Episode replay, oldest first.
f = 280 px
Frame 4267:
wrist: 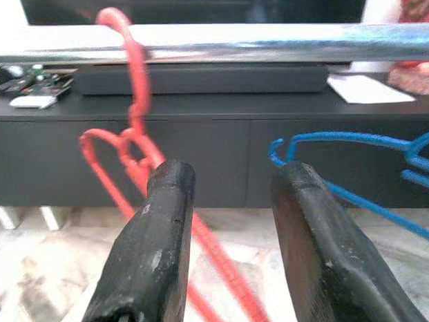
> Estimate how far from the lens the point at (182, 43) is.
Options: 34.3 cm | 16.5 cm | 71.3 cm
16.5 cm
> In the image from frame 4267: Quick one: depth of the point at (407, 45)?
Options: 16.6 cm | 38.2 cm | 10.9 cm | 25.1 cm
16.6 cm
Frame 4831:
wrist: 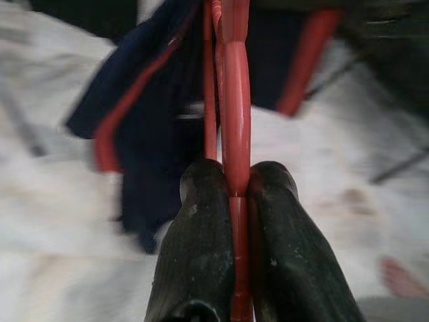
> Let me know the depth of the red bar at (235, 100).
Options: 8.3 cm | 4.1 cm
8.3 cm
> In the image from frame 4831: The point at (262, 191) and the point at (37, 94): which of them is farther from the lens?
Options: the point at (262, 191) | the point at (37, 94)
the point at (37, 94)
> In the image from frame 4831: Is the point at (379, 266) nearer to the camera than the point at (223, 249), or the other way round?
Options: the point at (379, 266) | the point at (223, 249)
the point at (223, 249)
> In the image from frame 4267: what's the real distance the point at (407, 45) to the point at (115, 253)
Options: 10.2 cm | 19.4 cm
19.4 cm
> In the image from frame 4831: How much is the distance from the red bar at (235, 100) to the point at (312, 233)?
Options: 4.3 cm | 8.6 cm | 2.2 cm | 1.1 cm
4.3 cm
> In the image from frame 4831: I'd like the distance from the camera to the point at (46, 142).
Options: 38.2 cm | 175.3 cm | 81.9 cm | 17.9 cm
81.9 cm
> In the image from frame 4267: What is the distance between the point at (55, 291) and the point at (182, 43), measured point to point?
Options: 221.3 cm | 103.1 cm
103.1 cm
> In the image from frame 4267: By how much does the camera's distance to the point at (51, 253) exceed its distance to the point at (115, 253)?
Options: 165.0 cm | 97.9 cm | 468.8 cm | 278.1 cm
97.9 cm
